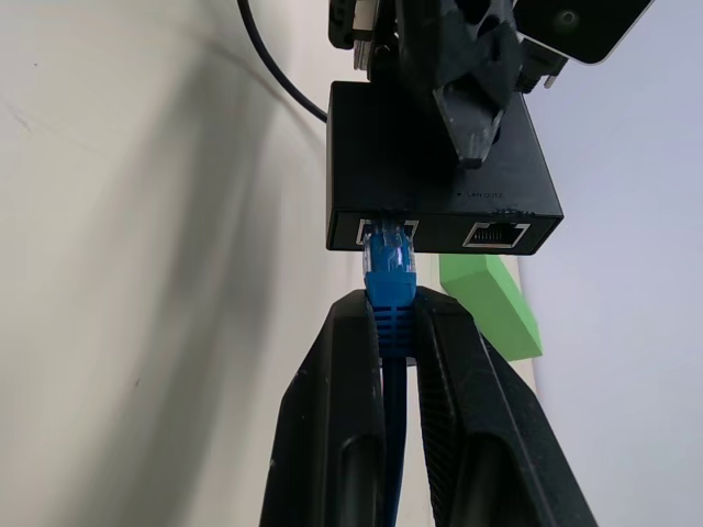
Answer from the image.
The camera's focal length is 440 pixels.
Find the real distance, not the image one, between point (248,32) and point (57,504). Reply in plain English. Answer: From point (248,32) to point (57,504) it is 23 centimeters.
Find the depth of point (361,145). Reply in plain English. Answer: The z-distance from the camera to point (361,145) is 10 centimeters.
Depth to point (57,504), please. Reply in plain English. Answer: From where the picture was taken, point (57,504) is about 11 centimeters away.
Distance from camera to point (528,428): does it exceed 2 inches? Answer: Yes
